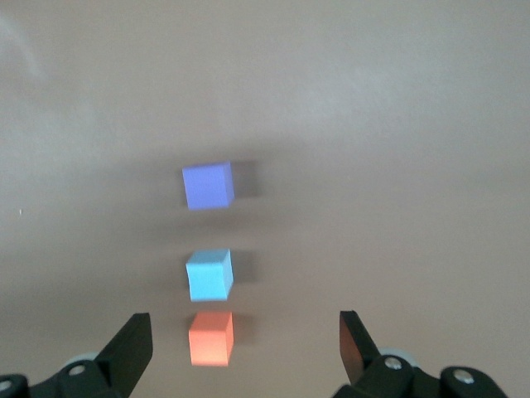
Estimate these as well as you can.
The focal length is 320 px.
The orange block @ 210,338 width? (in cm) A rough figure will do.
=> 8 cm
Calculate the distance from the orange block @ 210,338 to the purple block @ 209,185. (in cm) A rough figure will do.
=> 26 cm
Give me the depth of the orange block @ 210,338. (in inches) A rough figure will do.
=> 21 in
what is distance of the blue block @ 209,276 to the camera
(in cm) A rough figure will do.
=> 50 cm
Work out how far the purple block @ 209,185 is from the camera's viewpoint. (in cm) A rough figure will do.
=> 46 cm
